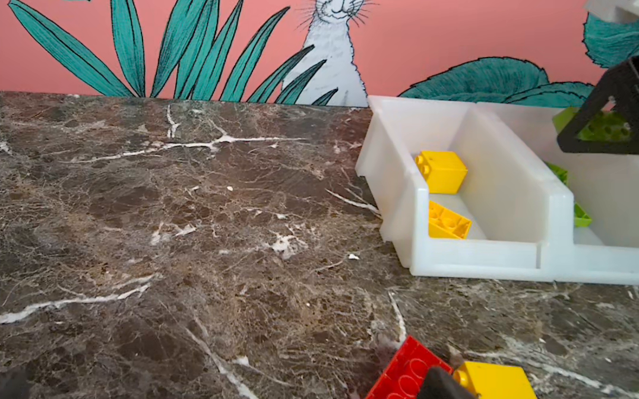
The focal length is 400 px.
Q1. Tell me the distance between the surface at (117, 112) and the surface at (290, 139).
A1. 8.8 inches

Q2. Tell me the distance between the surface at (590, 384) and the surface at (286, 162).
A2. 11.8 inches

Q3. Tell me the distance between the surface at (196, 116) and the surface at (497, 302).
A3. 14.3 inches

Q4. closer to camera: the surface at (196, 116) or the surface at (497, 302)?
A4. The surface at (497, 302)

